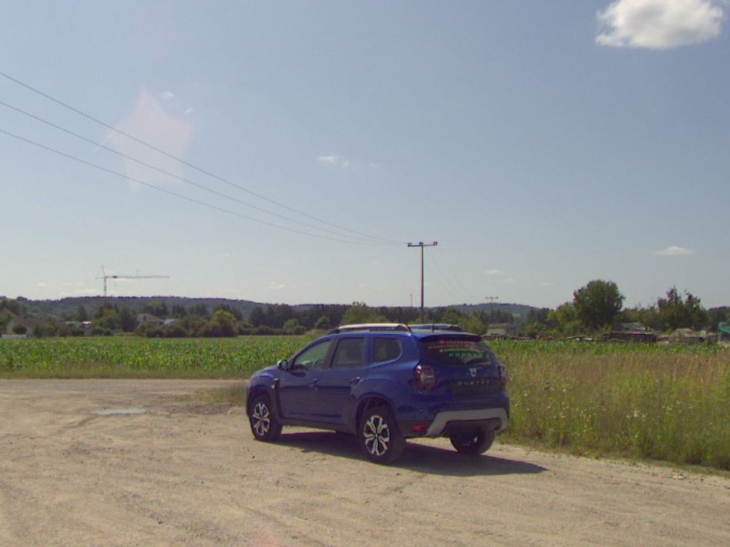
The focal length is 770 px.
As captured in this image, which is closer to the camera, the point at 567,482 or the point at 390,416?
the point at 567,482

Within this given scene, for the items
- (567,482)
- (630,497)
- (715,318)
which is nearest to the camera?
(630,497)

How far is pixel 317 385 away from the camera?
10.4m

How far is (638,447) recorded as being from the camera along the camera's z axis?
10715 millimetres

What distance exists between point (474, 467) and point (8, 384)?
51.1 feet

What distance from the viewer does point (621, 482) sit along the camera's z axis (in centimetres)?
825

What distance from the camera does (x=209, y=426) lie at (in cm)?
1222

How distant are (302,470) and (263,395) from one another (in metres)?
3.45

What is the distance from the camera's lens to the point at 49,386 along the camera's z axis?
748 inches

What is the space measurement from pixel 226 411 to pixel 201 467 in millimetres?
5732

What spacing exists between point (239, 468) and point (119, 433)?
3.79 m

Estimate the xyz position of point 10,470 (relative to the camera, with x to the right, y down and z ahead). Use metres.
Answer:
(-3.84, 2.05, 7.73)

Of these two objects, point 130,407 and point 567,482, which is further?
point 130,407

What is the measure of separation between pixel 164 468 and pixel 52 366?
18.1 meters

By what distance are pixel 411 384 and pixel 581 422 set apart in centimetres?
339

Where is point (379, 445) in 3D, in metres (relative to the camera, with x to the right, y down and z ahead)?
(0.17, 2.03, 9.42)

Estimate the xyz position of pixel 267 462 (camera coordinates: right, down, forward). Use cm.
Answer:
(-110, 207, 852)

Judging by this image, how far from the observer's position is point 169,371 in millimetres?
24160

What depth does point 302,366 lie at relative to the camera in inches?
424

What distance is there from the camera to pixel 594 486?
794cm

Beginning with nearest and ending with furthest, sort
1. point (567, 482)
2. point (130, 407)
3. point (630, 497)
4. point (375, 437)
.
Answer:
point (630, 497) → point (567, 482) → point (375, 437) → point (130, 407)

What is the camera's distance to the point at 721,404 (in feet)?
35.4
